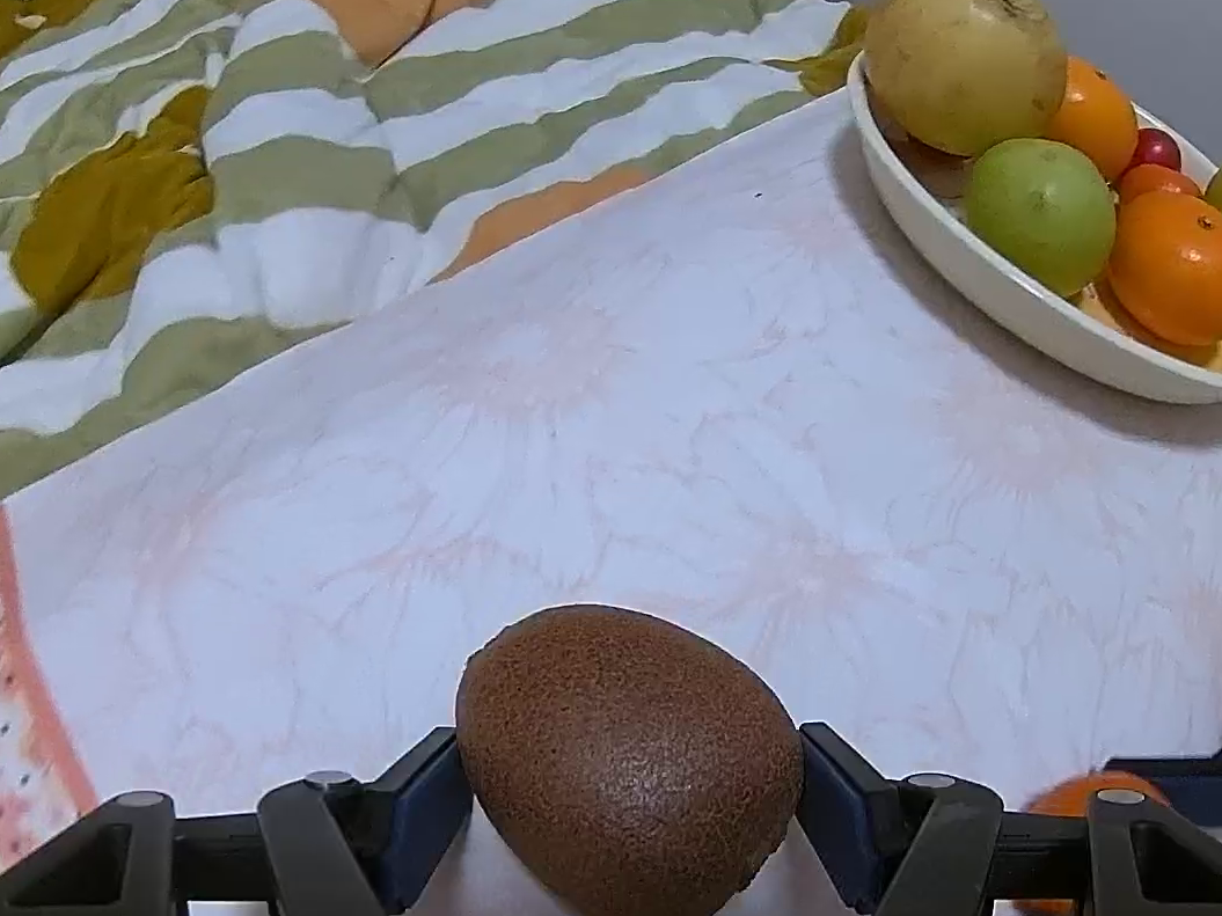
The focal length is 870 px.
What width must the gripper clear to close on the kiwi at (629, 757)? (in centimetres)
5.9 centimetres

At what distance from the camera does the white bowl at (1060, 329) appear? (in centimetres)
21.7 centimetres

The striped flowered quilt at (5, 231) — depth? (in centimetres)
44.6 centimetres

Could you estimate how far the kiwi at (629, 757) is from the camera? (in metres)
0.128 metres

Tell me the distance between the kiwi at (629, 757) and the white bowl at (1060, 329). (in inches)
6.9 inches

